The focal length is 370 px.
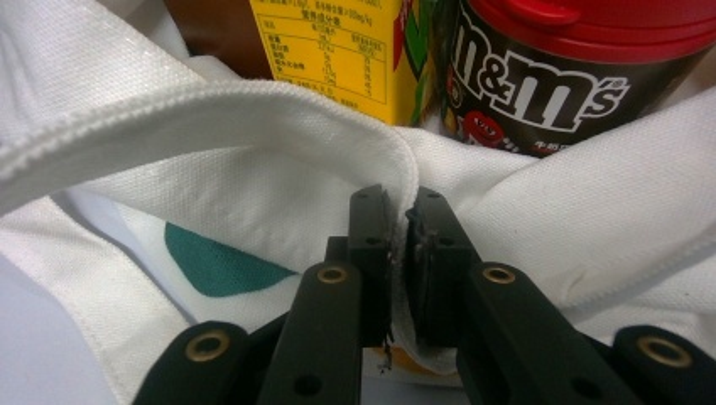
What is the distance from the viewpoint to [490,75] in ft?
0.342

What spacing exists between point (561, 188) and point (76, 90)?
138 millimetres

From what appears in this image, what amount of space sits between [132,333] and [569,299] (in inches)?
4.60

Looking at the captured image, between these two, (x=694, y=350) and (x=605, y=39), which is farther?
(x=605, y=39)

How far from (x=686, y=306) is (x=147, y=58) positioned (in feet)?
0.509

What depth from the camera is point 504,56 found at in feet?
0.319

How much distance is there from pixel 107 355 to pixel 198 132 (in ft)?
0.218

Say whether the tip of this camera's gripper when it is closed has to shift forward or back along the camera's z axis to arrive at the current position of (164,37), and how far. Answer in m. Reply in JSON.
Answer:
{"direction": "forward", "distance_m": 0.039}

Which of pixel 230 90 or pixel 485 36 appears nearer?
pixel 230 90

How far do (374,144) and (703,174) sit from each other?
0.077m

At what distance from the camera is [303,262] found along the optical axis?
0.111m

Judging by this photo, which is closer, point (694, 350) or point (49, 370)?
point (694, 350)

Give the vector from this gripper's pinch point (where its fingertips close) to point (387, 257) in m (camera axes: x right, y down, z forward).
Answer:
(-0.003, 0.005, -0.037)

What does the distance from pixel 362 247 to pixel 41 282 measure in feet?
0.349

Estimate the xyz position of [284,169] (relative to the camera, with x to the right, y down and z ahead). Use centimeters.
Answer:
(-2.0, -0.9, 10.3)

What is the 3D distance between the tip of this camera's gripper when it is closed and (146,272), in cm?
7.9

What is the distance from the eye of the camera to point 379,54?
0.321 ft

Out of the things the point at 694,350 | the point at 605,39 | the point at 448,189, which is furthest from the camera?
the point at 448,189

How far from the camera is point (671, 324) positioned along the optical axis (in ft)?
0.302

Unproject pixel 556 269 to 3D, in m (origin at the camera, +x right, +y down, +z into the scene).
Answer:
(0.052, 0.018, 0.096)

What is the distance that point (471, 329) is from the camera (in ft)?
0.230

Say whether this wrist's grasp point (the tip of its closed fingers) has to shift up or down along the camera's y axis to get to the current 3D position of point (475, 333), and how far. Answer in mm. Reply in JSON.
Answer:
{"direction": "down", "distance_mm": 18}

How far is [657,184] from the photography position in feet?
0.286

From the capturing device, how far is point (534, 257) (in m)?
0.096

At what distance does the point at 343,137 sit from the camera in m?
0.093

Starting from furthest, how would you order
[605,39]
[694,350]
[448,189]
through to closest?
1. [448,189]
2. [605,39]
3. [694,350]

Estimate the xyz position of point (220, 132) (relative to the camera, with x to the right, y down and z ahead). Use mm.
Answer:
(-31, -16, 84)
